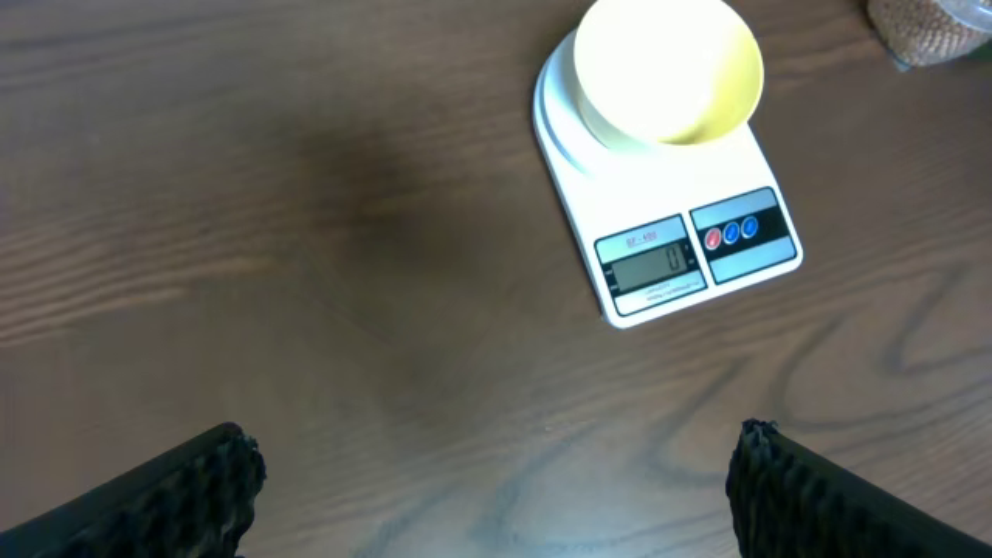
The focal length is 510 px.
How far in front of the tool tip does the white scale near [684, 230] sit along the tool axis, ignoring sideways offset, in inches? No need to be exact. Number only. 10
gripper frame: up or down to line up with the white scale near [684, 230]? down
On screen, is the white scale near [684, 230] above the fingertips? yes
